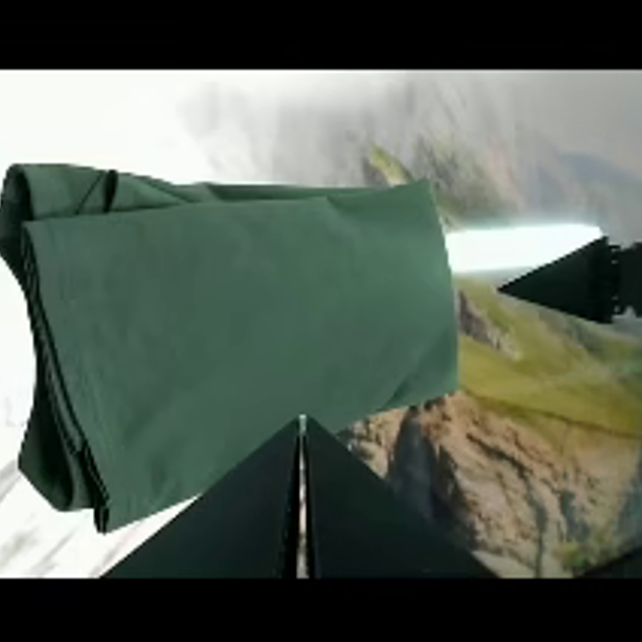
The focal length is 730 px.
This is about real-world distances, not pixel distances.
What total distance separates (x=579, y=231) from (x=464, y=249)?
0.174m

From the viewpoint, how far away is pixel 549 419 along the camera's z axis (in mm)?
709

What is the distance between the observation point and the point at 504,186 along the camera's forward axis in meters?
0.709

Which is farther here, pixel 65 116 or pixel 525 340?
pixel 525 340

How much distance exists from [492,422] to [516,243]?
6.92 inches

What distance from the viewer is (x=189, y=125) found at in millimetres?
522

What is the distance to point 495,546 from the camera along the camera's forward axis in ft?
2.135

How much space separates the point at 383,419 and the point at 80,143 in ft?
1.027

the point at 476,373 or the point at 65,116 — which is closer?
the point at 65,116

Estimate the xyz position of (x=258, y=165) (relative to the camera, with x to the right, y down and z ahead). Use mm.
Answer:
(-47, -118, 551)

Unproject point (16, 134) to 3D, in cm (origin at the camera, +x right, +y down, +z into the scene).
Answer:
(-19.0, -11.7, 45.2)

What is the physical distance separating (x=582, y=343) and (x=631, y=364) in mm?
83

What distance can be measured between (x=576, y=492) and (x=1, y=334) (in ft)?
1.809

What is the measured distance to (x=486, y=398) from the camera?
26.13 inches

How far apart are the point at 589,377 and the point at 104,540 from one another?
20.16 inches

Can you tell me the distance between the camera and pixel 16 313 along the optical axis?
0.439 meters

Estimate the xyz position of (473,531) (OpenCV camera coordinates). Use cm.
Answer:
(13.4, 18.5, 63.8)

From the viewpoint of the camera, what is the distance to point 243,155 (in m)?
0.544

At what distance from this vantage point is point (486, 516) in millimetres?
648

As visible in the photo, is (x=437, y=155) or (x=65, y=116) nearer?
(x=65, y=116)

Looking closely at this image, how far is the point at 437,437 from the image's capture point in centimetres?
62.7
